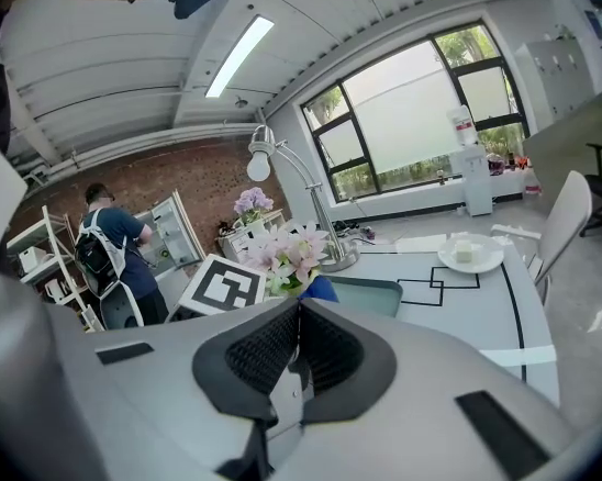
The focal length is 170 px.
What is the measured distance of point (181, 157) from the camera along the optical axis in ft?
7.063

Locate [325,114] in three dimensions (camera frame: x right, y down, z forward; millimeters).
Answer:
(446, -2247, 2458)

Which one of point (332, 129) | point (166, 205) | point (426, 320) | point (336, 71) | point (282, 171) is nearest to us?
point (426, 320)

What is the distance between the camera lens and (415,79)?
54.24 inches

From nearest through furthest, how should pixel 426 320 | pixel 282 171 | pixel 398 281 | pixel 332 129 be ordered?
pixel 426 320, pixel 398 281, pixel 332 129, pixel 282 171

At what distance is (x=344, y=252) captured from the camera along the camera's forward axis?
47.5cm

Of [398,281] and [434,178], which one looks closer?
[398,281]

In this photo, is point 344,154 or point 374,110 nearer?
point 374,110

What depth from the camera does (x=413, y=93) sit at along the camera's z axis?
1518 millimetres

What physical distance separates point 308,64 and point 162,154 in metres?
2.706

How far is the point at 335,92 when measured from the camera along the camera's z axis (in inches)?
84.09

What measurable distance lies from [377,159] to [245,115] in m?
2.760

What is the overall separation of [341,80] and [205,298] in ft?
10.798

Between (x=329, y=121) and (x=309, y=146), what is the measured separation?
598 millimetres

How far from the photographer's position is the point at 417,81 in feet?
4.525

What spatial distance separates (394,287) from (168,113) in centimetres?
320.2

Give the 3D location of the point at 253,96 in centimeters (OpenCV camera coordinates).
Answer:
(-85.6, -248.6, 219.4)

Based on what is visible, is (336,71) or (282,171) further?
(282,171)

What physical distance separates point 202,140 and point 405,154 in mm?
3420

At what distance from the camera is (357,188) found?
2851 mm

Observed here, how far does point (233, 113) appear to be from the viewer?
2523 millimetres

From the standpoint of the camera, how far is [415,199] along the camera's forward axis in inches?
81.82

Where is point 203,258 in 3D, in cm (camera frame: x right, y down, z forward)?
(-101.7, 20.9, 161.3)
